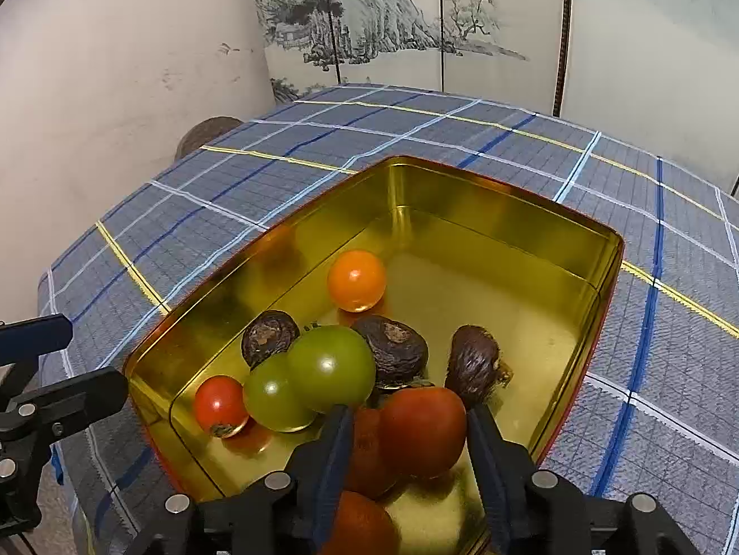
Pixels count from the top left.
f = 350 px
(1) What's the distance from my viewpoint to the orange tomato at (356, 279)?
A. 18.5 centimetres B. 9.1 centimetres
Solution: A.
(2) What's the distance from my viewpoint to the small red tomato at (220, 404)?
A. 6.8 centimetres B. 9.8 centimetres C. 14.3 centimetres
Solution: C.
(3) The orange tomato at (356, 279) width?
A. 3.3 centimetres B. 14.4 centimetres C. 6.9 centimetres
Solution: A.
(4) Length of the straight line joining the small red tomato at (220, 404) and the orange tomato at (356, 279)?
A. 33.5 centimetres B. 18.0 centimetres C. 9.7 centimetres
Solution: C.
